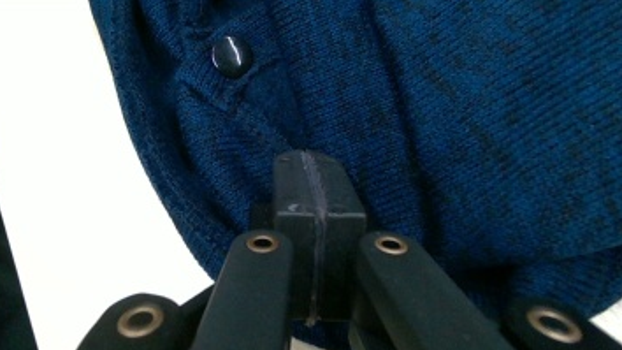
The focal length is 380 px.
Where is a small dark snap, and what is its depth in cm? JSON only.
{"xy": [231, 51], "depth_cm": 12.5}
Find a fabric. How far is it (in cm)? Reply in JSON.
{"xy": [445, 69], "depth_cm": 10.3}
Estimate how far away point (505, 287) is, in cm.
8.8
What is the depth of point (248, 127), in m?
0.11
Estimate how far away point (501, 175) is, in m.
0.09
